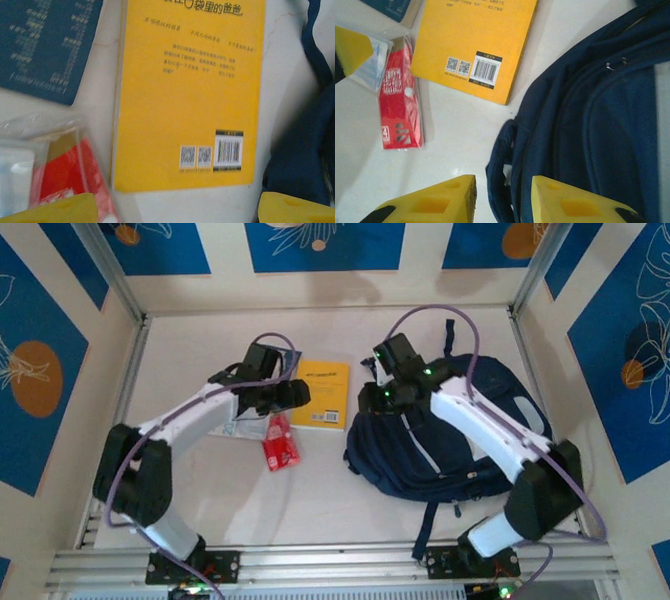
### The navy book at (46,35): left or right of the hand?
left

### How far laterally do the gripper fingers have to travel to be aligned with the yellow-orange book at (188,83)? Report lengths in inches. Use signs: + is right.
0.3

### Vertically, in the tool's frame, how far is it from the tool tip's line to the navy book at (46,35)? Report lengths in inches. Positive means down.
-2.3

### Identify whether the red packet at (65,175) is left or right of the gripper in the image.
left

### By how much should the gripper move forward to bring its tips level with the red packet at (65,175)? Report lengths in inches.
2.2

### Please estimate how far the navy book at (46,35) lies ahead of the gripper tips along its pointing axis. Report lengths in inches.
3.5

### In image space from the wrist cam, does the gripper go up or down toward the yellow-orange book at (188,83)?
up

